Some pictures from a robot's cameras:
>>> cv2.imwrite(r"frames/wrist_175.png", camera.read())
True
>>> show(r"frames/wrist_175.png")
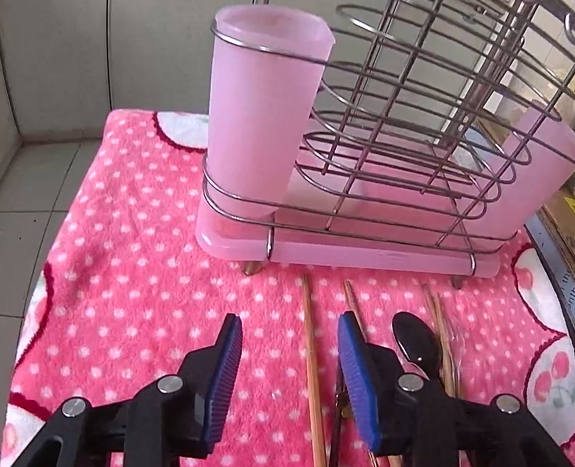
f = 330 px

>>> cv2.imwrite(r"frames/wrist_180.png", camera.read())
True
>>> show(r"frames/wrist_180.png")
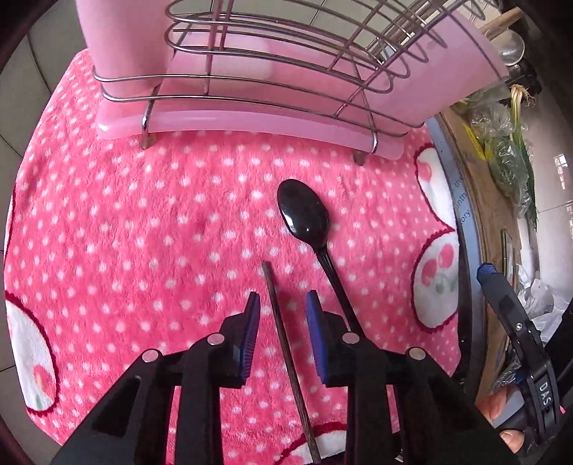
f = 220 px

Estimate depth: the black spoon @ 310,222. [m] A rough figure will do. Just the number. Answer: 0.16
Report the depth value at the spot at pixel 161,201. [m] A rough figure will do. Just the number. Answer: 0.14
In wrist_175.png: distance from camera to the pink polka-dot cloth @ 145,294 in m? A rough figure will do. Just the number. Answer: 0.21
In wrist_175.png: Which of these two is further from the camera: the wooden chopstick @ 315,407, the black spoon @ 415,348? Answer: black spoon
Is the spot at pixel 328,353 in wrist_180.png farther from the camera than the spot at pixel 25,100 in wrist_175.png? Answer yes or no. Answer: no
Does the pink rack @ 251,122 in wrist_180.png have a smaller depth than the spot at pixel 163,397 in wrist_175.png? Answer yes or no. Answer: no
